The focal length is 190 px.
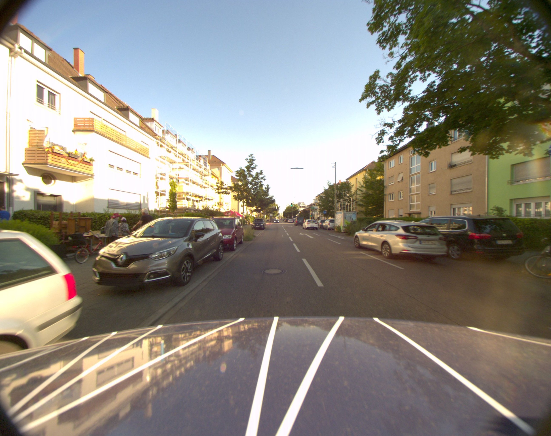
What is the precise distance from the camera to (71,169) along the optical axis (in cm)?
1215

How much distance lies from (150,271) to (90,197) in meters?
14.7

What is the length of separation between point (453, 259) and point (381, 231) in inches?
104

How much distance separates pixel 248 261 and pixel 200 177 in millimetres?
28290

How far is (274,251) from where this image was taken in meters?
9.71

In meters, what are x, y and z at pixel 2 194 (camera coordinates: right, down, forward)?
(-14.16, -1.30, 10.01)

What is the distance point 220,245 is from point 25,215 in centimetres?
1140

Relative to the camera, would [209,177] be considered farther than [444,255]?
Yes

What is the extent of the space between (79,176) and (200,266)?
45.7 feet

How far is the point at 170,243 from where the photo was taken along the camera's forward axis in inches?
178

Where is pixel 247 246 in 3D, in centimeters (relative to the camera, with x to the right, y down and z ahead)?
(-174, 159, 1175)

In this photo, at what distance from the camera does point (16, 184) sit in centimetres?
1060

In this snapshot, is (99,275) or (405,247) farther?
(405,247)

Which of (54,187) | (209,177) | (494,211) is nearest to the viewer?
(54,187)

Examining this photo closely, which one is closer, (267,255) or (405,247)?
(405,247)

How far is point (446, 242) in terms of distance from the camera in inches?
242

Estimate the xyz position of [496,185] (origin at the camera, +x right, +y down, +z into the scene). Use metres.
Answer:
(18.59, -2.89, 16.37)

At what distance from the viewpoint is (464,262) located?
5.75 meters

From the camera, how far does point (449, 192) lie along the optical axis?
69.1 ft

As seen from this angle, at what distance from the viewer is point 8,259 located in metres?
1.71

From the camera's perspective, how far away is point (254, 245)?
12.0m

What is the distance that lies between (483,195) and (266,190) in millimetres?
25088

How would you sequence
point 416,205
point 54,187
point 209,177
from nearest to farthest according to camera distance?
point 54,187 < point 416,205 < point 209,177
